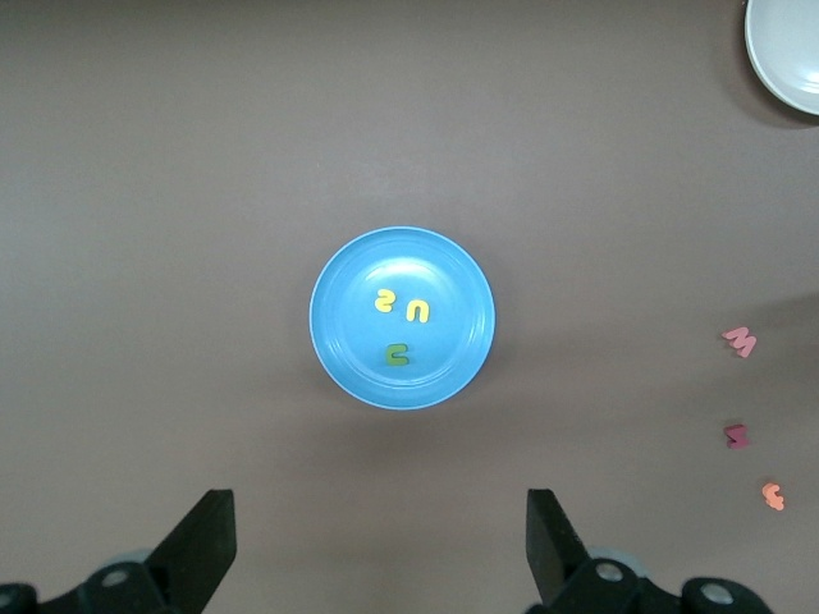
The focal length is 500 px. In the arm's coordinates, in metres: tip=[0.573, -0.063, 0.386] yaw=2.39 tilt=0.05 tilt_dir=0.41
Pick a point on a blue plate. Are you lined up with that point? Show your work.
Blue plate: pixel (402, 307)
Where the gripper would land: (412, 321)
Error right in the picture ≈ -0.011 m
Error up in the picture ≈ 0.016 m
Picture right, in the arm's axes = (cos(yaw), sin(yaw)) = (cos(2.39), sin(2.39)) = (-0.731, 0.683)
Picture up, in the arm's axes = (-sin(yaw), cos(yaw)) = (-0.683, -0.731)
Move = error right × picture right + error up × picture up = -0.011 × (-0.731, 0.683) + 0.016 × (-0.683, -0.731) = (-0.003, -0.019) m
Goal = tip + move = (0.573, -0.063) + (-0.003, -0.019) = (0.570, -0.082) m
Length of the move = √((-0.003)² + (-0.019)²) = 0.019 m
Lined up (within 0.02 m)? 0.019 < 0.02, so yes
